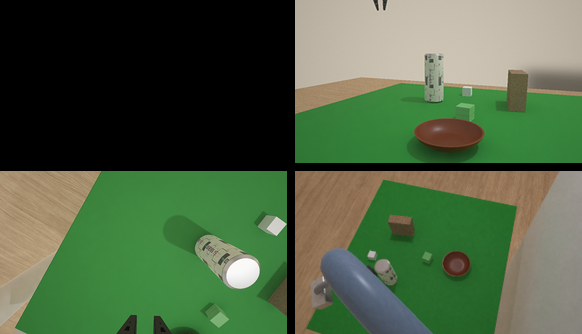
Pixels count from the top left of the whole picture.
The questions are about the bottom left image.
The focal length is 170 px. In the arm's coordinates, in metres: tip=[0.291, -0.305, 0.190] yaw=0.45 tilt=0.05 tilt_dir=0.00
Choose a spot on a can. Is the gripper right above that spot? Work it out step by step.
Can: at (228, 262)
Spot straight below the gripper: (141, 240)
Offset right in the image ≈ 0.115 m
Offset up in the image ≈ 0.004 m
Image right, in the arm's axes = (cos(yaw), sin(yaw)) = (cos(0.45), sin(0.45)) = (0.900, 0.435)
Image up, in the arm's axes = (-sin(yaw), cos(yaw)) = (-0.435, 0.900)
Move = offset right * image right + offset up * image up = 0.115 * (0.900, 0.435) + 0.004 * (-0.435, 0.900) = (0.102, 0.054) m
New position = tip + move = (0.291, -0.305) + (0.102, 0.054) = (0.393, -0.251) m
Distance to move = sqrt(0.102^2 + 0.054^2) = 0.115 m
Lined up (within 0.02 m)? 0.115 >= 0.02, so no
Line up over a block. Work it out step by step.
Block: at (216, 315)
Spot straight below the gripper: (141, 240)
Offset right in the image ≈ 0.167 m
Offset up in the image ≈ -0.160 m
Image right, in the arm's axes = (cos(yaw), sin(yaw)) = (cos(0.45), sin(0.45)) = (0.900, 0.435)
Image up, in the arm's axes = (-sin(yaw), cos(yaw)) = (-0.435, 0.900)
Move = offset right * image right + offset up * image up = 0.167 * (0.900, 0.435) + (-0.160) * (-0.435, 0.900) = (0.220, -0.071) m
New position = tip + move = (0.291, -0.305) + (0.220, -0.071) = (0.511, -0.376) m
Distance to move = sqrt(0.220^2 + (-0.071)^2) = 0.231 m
Lined up already (within 0.02 m)? 0.231 >= 0.02, so no
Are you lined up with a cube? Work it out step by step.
Cube: at (272, 225)
Spot straight below the gripper: (141, 240)
Offset right in the image ≈ 0.243 m
Offset up in the image ≈ 0.040 m
Image right, in the arm's axes = (cos(yaw), sin(yaw)) = (cos(0.45), sin(0.45)) = (0.900, 0.435)
Image up, in the arm's axes = (-sin(yaw), cos(yaw)) = (-0.435, 0.900)
Move = offset right * image right + offset up * image up = 0.243 * (0.900, 0.435) + 0.040 * (-0.435, 0.900) = (0.201, 0.142) m
New position = tip + move = (0.291, -0.305) + (0.201, 0.142) = (0.492, -0.163) m
Distance to move = sqrt(0.201^2 + 0.142^2) = 0.246 m
Lined up (within 0.02 m)? 0.246 >= 0.02, so no
